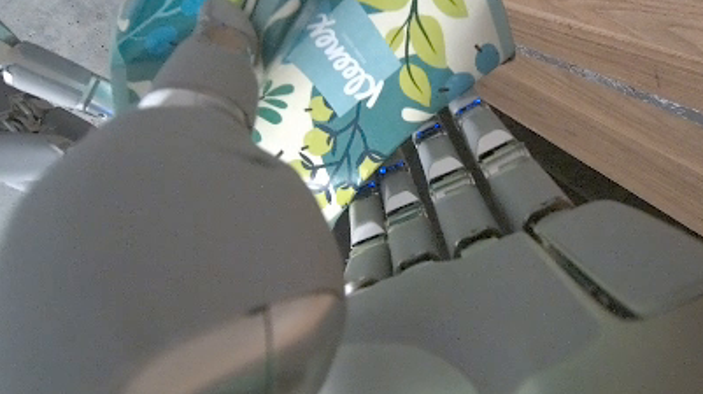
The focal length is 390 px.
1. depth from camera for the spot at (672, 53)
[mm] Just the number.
279
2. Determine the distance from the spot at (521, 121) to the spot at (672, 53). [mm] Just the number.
443
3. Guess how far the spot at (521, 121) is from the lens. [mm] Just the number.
715
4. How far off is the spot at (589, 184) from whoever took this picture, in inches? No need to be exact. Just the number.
25
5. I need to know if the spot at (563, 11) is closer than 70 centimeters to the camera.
Yes
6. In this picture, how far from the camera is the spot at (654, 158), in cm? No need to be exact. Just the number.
42
